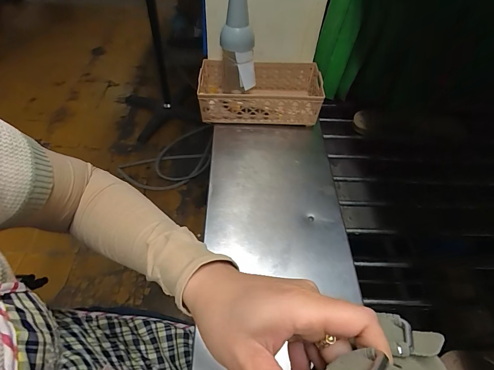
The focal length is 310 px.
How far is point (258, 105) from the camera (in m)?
0.643
